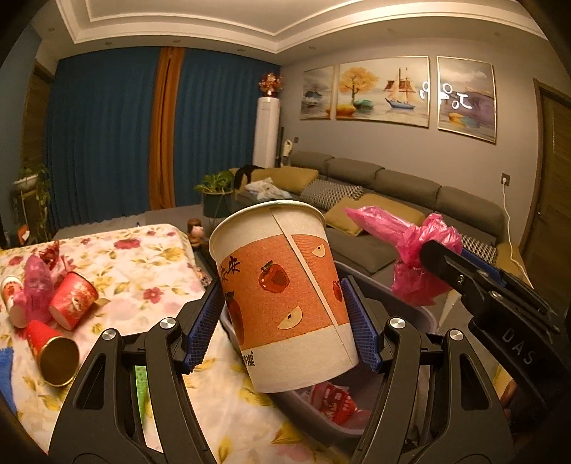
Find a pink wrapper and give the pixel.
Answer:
(36, 286)

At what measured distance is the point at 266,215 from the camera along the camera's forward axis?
9.5 cm

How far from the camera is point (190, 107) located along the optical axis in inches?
98.74

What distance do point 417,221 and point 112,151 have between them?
11.339ft

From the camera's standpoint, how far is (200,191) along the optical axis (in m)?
1.244

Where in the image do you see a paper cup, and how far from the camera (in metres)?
[282,293], 0.081 metres

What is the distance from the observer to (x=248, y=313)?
3.23 inches

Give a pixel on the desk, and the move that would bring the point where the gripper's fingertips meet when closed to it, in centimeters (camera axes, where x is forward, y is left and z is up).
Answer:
(153, 261), offset (27.2, 27.5, -3.6)

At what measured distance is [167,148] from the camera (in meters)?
2.527

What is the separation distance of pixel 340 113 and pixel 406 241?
266.7 cm

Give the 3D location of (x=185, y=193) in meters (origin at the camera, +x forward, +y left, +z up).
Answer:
(2.903, 1.406, 0.487)

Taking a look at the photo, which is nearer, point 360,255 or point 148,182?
point 360,255

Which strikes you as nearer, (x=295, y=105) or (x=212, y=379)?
(x=212, y=379)

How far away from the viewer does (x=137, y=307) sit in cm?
27.0

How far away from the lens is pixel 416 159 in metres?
1.715

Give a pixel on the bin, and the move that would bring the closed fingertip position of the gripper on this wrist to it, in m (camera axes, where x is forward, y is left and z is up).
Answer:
(410, 314), offset (0.140, -0.195, -0.098)

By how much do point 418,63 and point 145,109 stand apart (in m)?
3.271

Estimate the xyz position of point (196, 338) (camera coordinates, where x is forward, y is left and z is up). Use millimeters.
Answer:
(72, 34, -43)

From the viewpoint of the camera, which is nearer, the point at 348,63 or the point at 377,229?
the point at 377,229

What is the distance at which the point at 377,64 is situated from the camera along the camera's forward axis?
1738mm

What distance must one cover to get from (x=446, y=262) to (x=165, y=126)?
3.170 metres

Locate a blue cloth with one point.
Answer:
(5, 371)
